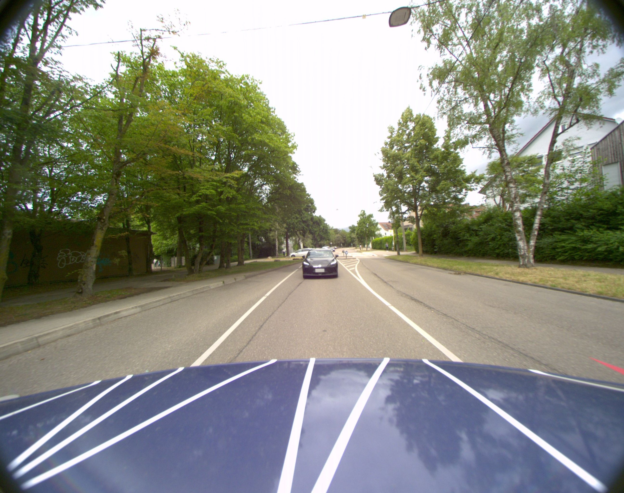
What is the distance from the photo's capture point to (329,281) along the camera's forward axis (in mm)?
10401

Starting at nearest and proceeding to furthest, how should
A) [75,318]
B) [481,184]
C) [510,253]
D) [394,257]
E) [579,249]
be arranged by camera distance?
1. [75,318]
2. [579,249]
3. [510,253]
4. [481,184]
5. [394,257]

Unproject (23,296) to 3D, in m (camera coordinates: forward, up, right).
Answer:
(9.65, -2.08, -12.75)

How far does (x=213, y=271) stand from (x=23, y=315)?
456 inches

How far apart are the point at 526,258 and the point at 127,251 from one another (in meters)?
26.1

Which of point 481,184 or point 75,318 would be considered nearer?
point 75,318

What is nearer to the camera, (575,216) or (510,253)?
(575,216)

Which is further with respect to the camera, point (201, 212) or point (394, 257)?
point (394, 257)

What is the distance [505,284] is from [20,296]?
2036 centimetres

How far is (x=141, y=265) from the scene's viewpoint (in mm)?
19484

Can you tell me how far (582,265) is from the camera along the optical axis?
10.2 m

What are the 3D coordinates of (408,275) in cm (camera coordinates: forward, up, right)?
(1159, -140, 505)

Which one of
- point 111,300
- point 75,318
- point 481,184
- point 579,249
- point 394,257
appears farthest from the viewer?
point 394,257

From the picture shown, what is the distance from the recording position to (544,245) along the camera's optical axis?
1168 cm

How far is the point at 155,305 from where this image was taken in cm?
629

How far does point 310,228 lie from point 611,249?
32.4 m

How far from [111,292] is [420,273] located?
14886mm

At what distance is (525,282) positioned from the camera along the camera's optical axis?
8.01m

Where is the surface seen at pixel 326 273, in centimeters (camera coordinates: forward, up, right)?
(1174, -130, 71)

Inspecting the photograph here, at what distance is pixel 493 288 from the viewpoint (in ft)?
25.5

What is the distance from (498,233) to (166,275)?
2409 cm

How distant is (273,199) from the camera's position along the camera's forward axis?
22.7 m

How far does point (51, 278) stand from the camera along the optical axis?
13.3 m
